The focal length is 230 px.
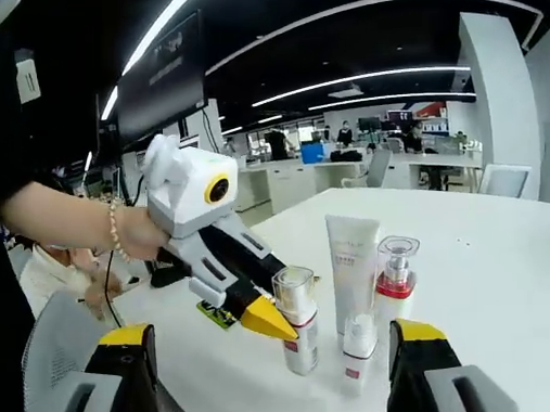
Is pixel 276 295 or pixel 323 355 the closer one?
pixel 276 295

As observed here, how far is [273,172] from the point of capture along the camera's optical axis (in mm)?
3212

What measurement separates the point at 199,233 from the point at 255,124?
582.6 centimetres

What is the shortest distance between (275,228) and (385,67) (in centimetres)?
490.5

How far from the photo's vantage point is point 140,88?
0.716 m

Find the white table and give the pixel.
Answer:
(493, 268)

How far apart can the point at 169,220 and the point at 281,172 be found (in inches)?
117.67

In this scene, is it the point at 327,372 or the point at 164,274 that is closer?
the point at 327,372

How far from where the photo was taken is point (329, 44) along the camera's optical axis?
10.184 feet

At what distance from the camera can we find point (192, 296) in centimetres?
45.3

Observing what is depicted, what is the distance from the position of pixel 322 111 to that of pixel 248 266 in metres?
6.210

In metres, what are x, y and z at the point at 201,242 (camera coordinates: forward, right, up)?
(0.195, -0.066, -0.032)

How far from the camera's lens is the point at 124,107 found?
2.647ft

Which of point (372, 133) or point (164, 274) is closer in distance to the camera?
point (164, 274)

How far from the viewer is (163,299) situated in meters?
0.451

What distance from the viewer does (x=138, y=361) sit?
62 mm

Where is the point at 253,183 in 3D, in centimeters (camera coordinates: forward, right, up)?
(411.6, -39.0, 40.3)

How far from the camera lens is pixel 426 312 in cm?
27.6
